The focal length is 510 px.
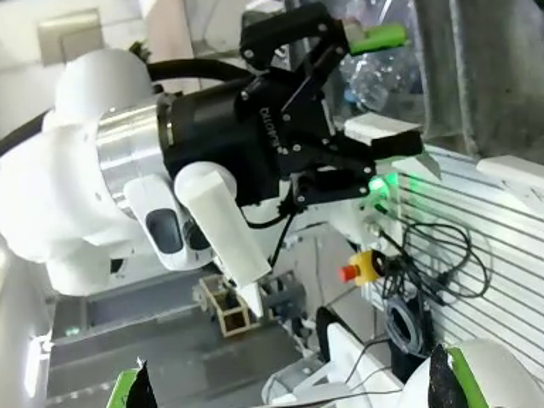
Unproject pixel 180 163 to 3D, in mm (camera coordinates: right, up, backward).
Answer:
(-60, 27, -337)

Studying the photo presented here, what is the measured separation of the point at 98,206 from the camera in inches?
14.60

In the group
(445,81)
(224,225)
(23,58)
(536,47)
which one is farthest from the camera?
(23,58)

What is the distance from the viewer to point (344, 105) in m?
0.772

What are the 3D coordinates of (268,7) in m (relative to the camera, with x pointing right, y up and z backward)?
(-0.006, 0.365, -0.915)

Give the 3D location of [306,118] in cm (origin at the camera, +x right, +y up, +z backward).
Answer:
(2.4, 5.9, -35.0)

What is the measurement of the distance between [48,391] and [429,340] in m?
4.122

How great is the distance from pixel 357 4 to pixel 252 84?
46.2 centimetres

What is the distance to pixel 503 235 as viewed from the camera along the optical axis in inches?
30.65

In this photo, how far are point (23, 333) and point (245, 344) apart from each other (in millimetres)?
2117

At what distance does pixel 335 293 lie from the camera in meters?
2.806

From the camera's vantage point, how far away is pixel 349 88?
753 millimetres

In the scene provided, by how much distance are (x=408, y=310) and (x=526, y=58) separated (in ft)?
2.321

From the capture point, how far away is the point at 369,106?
0.733 m

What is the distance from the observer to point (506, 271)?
785 millimetres

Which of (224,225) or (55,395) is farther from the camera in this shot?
(55,395)

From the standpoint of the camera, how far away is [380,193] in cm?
105.8

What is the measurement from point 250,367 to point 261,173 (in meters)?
4.131

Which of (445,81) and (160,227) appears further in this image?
(445,81)

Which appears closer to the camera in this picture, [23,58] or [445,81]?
[445,81]

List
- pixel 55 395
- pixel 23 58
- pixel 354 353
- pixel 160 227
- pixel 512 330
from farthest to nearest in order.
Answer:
pixel 23 58 > pixel 55 395 > pixel 354 353 > pixel 512 330 > pixel 160 227

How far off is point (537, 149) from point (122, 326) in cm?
516.4

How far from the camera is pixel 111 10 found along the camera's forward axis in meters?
5.307
